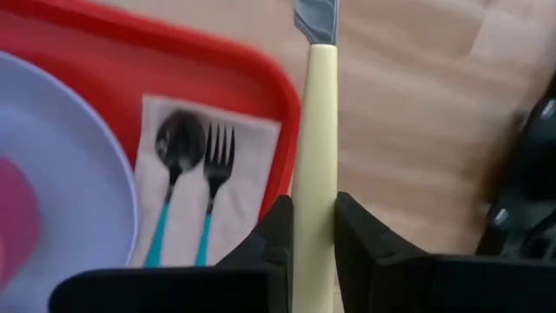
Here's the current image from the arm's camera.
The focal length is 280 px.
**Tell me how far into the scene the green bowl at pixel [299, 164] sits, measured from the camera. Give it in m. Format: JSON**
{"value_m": null}

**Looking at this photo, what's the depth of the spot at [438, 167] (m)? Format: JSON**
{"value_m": 0.285}

